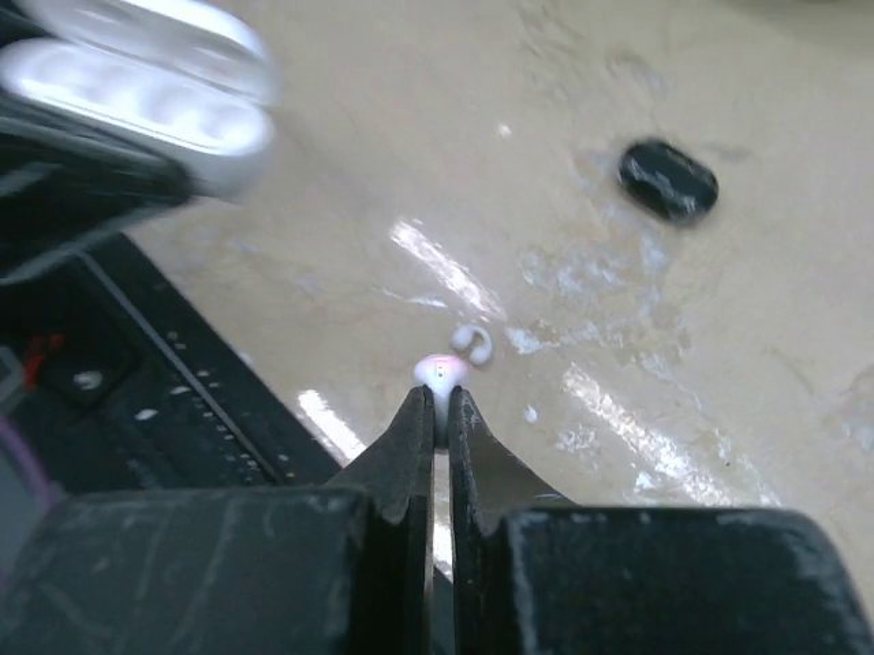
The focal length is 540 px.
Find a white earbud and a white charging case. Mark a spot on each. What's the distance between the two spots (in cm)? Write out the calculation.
White earbud: pixel (462, 337), depth ≈ 34.8 cm
White charging case: pixel (174, 75), depth ≈ 14.4 cm
Offset in the image plane ≈ 11.0 cm
Depth offset = 34.8 − 14.4 = 20.4 cm
Total distance = √(offset in the image plane² + depth offset²) = √(11.0² + 20.4²) = 23.2 cm
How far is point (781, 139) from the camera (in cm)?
35.4
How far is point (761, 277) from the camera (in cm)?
33.5
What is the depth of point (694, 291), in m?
0.339
